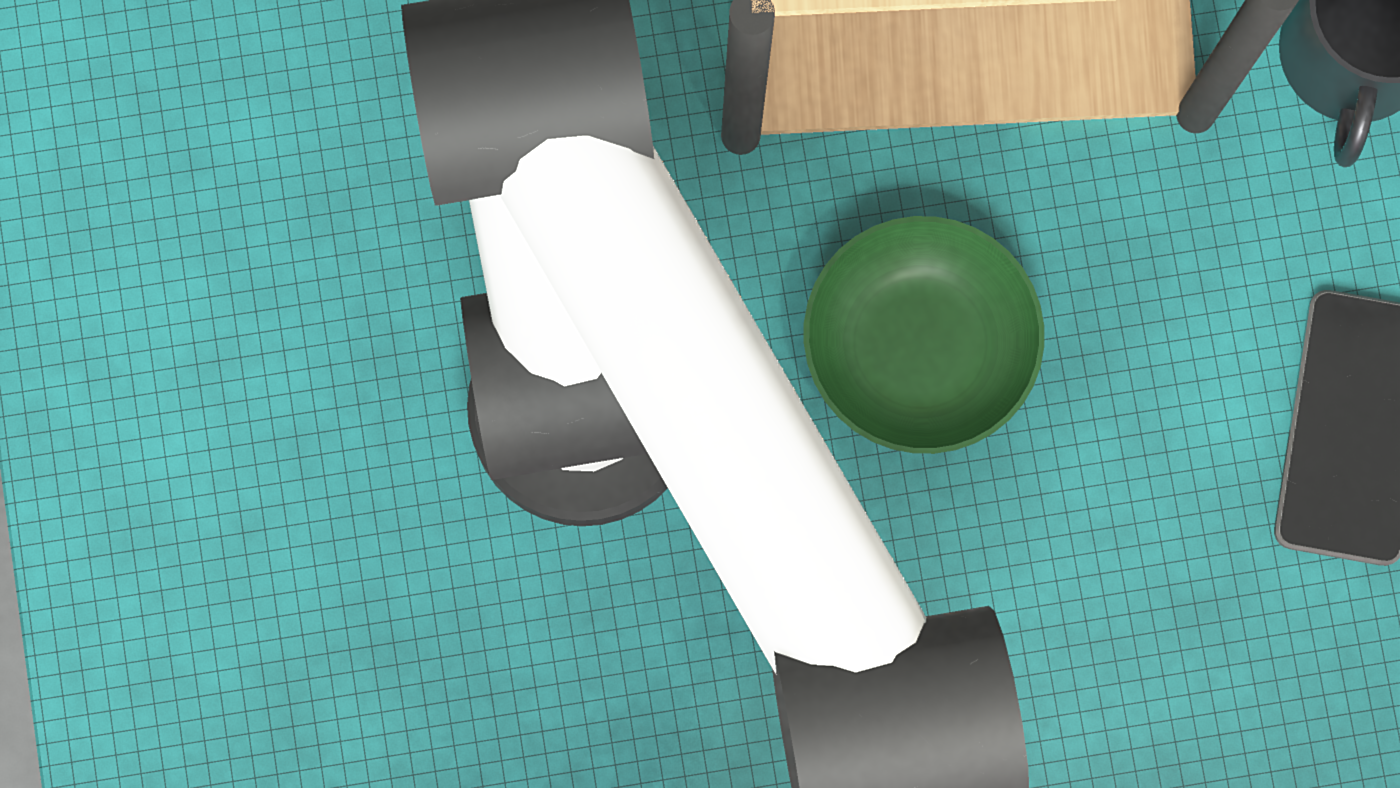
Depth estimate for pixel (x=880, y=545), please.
It's 1.47 metres away.

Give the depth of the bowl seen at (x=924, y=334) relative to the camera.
The camera is 1.78 metres from the bowl seen at (x=924, y=334).

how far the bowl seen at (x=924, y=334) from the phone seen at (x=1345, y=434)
Around 0.23 metres.

